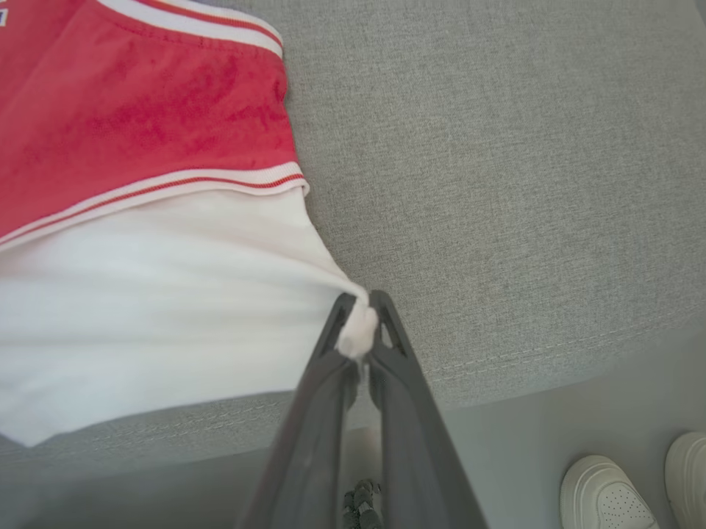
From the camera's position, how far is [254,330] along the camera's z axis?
0.523 ft

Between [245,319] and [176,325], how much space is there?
1.18 inches

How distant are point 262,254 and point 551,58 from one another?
198 millimetres

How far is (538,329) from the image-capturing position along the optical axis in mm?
189

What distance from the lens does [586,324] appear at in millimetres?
190

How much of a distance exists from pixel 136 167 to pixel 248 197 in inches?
1.99

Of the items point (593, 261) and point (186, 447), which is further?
point (593, 261)

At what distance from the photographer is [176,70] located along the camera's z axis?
17.8cm

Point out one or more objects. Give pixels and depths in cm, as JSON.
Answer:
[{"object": "jersey", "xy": [87, 132], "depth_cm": 17.0}]

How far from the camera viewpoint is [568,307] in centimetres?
19.0

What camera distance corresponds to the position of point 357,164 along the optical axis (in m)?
0.193

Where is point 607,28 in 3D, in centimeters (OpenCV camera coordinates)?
(15.4, -14.4, 21.4)

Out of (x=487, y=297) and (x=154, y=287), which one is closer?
(x=154, y=287)

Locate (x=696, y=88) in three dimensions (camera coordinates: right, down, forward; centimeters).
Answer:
(21.3, -11.0, 21.1)

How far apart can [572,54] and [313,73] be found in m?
0.150

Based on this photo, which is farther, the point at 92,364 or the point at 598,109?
the point at 598,109

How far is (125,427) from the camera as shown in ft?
0.550

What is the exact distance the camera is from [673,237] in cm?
19.3
